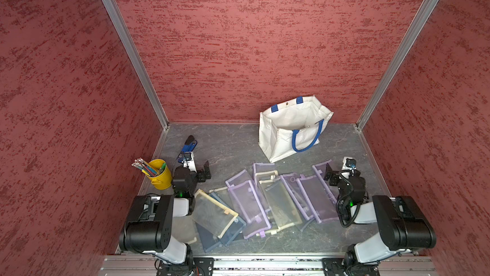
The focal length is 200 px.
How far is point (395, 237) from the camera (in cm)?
45.6
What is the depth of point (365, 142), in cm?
121.7
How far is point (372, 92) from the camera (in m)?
1.098
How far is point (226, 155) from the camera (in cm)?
109.1
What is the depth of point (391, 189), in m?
1.009
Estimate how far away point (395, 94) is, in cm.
98.7
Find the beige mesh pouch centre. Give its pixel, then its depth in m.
(284, 213), 0.850 m
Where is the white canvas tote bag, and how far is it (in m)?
(297, 124), 1.144 m
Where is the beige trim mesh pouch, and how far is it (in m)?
(215, 217), 0.884 m
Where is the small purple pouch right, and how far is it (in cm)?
(319, 169), 102.2 cm
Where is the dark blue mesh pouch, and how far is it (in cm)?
(210, 242), 80.6 cm
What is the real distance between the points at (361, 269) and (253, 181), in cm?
51.5
